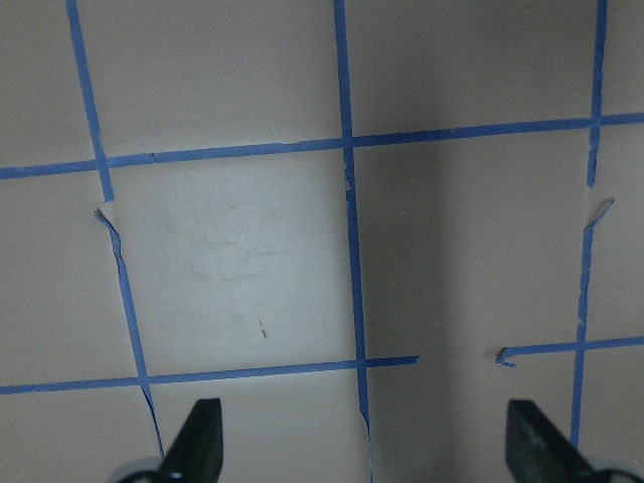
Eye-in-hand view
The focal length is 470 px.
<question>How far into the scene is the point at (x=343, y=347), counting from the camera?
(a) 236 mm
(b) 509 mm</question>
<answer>(b) 509 mm</answer>
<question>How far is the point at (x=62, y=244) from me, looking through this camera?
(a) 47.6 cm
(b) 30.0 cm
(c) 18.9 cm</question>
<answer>(a) 47.6 cm</answer>
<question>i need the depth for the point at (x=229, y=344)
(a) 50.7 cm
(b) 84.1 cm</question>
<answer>(a) 50.7 cm</answer>
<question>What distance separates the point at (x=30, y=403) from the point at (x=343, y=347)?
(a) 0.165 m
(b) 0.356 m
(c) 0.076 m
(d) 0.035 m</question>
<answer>(b) 0.356 m</answer>
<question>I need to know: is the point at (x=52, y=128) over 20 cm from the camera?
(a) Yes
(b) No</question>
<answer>(a) Yes</answer>
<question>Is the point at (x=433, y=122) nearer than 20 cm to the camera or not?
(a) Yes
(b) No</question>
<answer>(b) No</answer>
